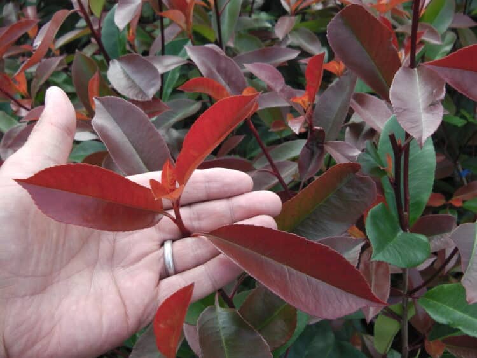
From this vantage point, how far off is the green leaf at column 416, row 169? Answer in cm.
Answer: 42.9 cm
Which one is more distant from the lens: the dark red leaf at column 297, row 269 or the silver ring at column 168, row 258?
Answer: The silver ring
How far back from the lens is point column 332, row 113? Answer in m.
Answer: 0.445 m
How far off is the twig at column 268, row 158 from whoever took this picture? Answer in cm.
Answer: 44.0 cm
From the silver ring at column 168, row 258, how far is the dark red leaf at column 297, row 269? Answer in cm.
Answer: 11.0 cm
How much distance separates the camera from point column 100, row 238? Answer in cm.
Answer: 43.4 cm
